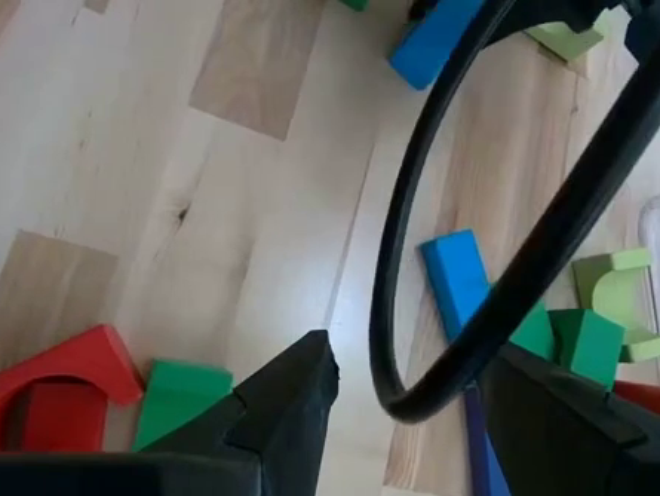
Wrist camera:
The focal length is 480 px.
If the gripper pushed the red arch at column 21, row 401 sideways away from itself, which way would the red arch at column 21, row 401 slide, left or right, from the camera's view?
A. left B. right

A

After rotating the photo 90 degrees clockwise, is the green block at column 184, row 401 lower or higher than the red arch at column 21, row 401?
A. higher B. lower

B

Moving sideways at a steady speed, the green block at column 184, row 401 would exit the picture quickest by heading which way, right or left?
A. right B. left

B

